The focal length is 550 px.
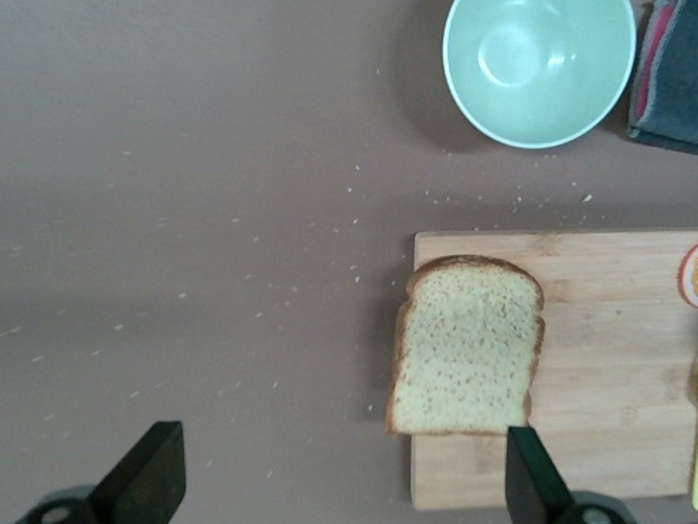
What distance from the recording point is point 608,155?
392mm

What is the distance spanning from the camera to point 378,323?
43.1cm

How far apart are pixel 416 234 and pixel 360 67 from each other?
0.13 meters

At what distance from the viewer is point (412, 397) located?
414mm

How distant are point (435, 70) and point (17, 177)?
0.30 meters

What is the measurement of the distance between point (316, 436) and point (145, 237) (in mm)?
209

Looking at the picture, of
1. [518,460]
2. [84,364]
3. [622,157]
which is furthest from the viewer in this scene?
[84,364]

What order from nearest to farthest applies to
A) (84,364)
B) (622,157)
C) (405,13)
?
(405,13), (622,157), (84,364)

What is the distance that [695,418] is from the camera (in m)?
0.44

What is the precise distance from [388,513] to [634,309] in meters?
0.27

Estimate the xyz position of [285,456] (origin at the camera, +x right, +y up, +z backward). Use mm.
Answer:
(-52, -161, -464)

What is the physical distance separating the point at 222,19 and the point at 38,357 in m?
0.29

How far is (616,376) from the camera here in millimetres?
430

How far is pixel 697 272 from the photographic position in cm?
39.9

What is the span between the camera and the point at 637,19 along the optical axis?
1.192 ft

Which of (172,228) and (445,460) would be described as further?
(445,460)

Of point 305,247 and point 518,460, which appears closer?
point 518,460

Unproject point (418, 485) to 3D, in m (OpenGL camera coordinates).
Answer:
(0.058, -0.185, -0.459)

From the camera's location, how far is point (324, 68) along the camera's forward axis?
0.37m

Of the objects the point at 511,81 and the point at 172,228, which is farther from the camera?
the point at 172,228

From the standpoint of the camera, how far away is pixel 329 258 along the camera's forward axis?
1.359ft

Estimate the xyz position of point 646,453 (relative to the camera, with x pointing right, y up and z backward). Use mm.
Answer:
(252, -163, -452)

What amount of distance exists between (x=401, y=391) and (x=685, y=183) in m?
0.27
